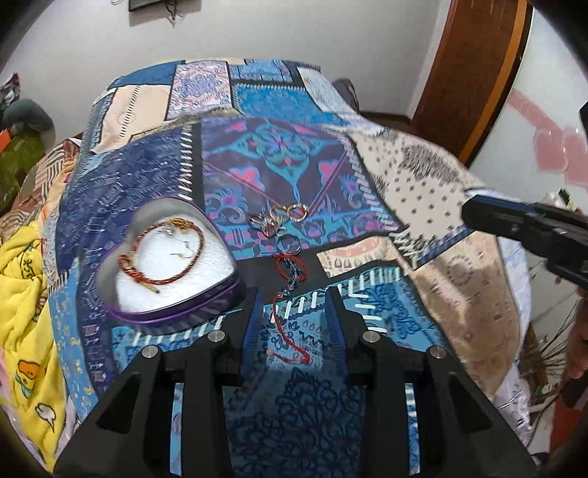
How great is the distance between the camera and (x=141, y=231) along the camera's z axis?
14.1 cm

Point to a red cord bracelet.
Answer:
(280,327)

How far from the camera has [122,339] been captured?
0.361ft

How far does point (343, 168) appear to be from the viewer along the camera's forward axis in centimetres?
25.8

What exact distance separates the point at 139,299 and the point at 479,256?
28.9 centimetres

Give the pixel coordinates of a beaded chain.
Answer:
[292,272]

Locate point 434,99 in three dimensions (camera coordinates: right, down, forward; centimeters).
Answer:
(121.2, -119.9, 142.1)

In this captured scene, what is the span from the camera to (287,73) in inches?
22.66

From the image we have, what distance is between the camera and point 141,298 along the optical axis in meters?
0.11

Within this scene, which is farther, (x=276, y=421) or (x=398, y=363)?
(x=276, y=421)

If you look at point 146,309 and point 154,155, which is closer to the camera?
point 146,309

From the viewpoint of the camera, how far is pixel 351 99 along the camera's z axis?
129.0cm

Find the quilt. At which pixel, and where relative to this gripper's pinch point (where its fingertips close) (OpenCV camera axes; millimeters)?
(423,206), offset (146, -70, 97)

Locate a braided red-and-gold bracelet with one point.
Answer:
(162,250)

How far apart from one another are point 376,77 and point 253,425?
79.65 inches

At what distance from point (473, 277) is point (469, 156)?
1.11 m

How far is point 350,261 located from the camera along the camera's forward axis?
18.7 cm

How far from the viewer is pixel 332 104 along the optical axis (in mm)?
571

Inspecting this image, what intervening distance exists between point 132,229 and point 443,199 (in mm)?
304

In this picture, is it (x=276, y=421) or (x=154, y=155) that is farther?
(x=154, y=155)

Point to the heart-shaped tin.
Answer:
(176, 313)

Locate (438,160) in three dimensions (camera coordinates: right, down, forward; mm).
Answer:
(216, -115, 277)
